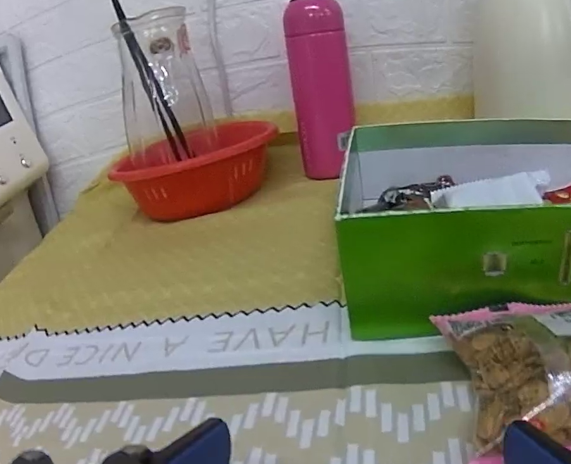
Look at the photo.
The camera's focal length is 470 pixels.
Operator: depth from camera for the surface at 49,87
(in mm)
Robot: I'd say 599 mm.
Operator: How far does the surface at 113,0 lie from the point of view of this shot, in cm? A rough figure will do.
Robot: Roughly 40 cm.
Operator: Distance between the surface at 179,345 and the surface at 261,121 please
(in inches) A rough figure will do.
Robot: Straight line: 15 in.
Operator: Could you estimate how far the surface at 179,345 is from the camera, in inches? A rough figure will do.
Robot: It's roughly 11 in from the lens.
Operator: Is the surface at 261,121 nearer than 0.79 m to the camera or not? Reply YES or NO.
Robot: YES
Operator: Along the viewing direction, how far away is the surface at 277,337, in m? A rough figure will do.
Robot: About 0.26 m.
